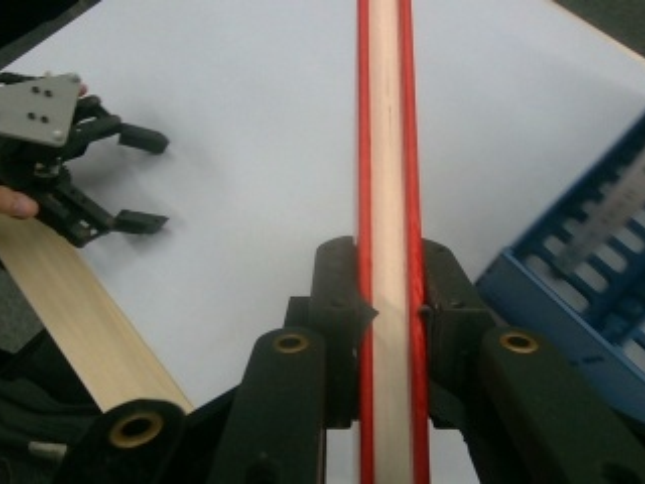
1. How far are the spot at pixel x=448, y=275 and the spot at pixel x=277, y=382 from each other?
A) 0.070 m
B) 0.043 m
B
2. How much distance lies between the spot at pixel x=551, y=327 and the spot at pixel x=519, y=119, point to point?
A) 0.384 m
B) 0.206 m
B
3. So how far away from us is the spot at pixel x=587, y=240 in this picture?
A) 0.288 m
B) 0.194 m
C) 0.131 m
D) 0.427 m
A
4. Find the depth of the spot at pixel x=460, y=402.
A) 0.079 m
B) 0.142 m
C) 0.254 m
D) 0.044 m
A
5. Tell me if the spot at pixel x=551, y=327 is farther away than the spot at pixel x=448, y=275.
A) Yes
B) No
A
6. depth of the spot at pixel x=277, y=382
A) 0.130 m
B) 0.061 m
B
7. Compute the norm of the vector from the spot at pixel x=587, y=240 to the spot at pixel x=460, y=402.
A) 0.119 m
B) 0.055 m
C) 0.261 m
C
